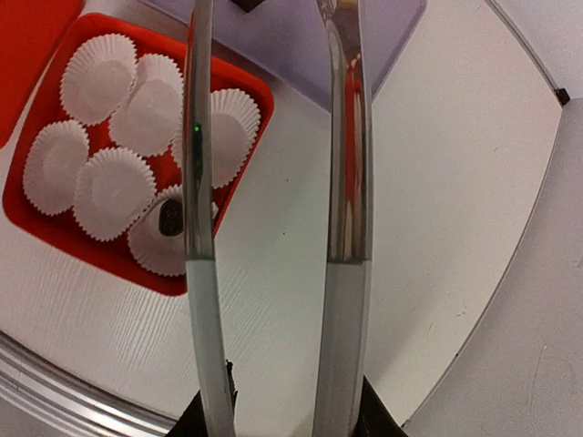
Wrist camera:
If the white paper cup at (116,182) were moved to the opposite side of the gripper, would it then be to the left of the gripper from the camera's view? no
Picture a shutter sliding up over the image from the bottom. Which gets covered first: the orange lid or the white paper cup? the white paper cup
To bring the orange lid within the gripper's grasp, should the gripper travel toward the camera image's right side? no
